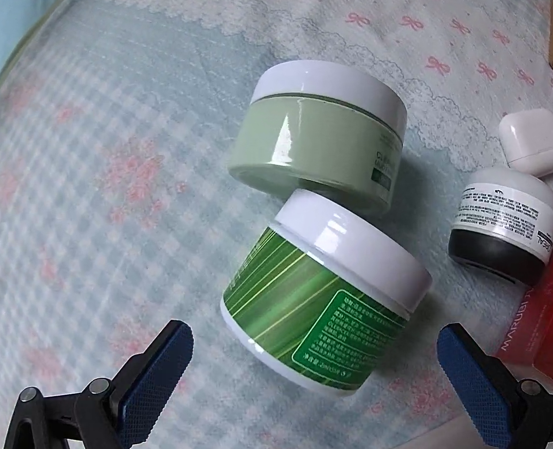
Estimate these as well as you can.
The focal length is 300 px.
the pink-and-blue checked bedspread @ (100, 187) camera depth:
16.8 cm
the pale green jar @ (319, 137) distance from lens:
9.0 cm
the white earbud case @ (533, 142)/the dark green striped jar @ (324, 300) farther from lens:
The white earbud case
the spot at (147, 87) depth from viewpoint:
17.3 cm
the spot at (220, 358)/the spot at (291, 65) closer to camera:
The spot at (291, 65)
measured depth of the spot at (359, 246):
8.7 cm
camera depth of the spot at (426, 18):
15.4 cm
